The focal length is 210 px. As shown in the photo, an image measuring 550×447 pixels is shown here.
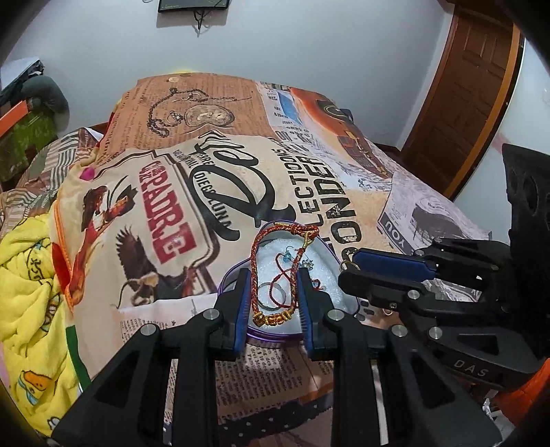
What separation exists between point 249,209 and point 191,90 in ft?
1.67

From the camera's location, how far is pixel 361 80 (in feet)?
4.28

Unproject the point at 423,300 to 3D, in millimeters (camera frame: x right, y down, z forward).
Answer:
(75, 40, 83)

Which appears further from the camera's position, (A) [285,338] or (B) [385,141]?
(B) [385,141]

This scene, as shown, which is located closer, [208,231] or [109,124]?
[208,231]

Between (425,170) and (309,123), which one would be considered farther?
(425,170)

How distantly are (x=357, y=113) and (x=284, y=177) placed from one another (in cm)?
171.6

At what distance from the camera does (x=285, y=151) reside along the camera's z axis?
1.035ft

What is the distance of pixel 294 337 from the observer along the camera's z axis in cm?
12.2

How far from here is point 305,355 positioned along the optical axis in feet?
0.44

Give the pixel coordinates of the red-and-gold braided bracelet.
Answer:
[264,271]

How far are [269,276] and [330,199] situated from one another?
13.5 cm

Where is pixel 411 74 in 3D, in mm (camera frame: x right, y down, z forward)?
(1254, -1367, 1292)

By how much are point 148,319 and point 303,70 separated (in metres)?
1.56

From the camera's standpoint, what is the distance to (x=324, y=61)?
1.14 metres

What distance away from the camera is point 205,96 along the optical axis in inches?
20.00

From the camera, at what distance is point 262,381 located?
4.54 inches

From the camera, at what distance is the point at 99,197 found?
8.51 inches
